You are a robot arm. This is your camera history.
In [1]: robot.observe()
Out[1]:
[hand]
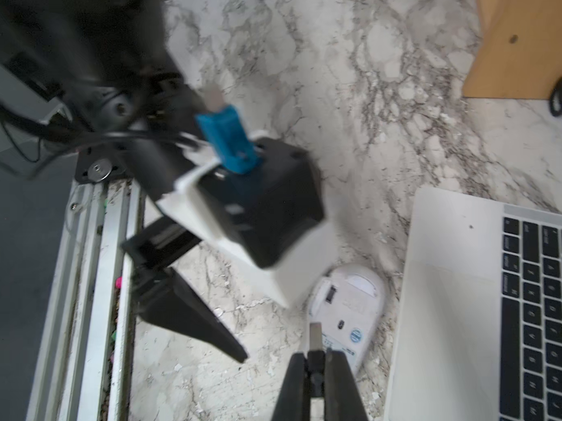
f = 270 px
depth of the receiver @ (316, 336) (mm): 97
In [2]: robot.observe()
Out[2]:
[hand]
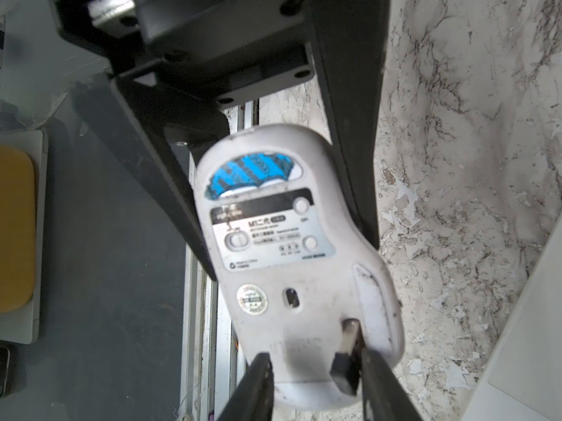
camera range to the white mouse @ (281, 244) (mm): 92
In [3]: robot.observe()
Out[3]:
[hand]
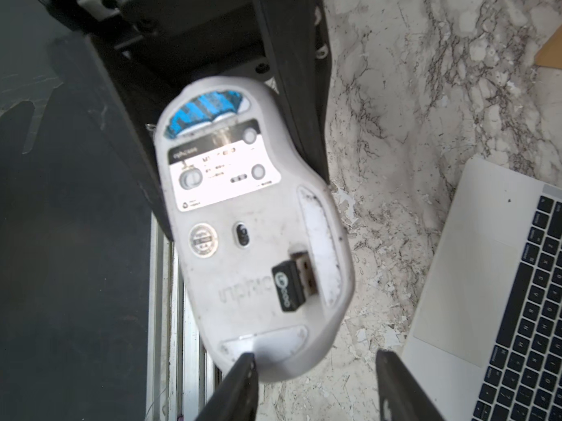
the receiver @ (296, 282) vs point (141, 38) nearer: receiver @ (296, 282)
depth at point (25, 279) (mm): 426
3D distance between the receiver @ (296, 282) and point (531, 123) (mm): 413
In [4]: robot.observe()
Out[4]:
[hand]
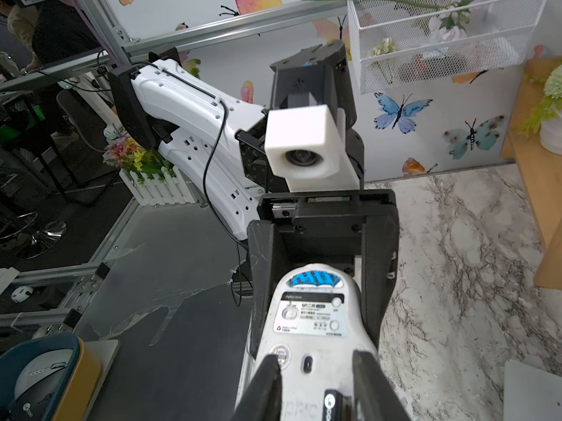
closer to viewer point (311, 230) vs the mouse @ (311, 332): mouse @ (311, 332)
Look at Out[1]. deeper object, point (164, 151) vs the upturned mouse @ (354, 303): upturned mouse @ (354, 303)
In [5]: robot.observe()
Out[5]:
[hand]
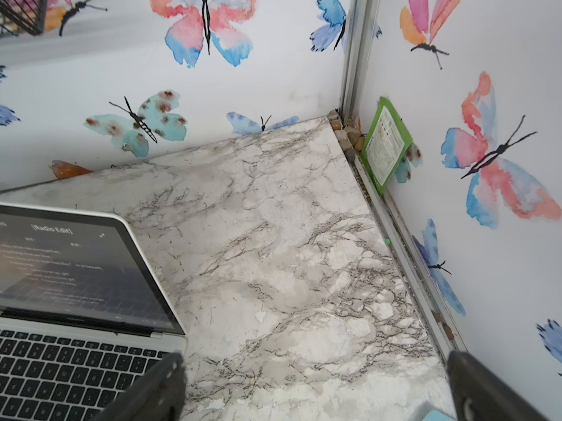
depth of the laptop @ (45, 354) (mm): 380
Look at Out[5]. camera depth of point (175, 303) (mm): 401
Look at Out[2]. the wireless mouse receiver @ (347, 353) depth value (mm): 81
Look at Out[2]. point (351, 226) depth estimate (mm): 86
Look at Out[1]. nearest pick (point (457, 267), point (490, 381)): point (490, 381)
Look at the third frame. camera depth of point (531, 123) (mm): 317
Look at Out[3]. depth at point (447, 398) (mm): 291
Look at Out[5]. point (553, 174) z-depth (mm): 212
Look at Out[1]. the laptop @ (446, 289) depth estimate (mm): 254
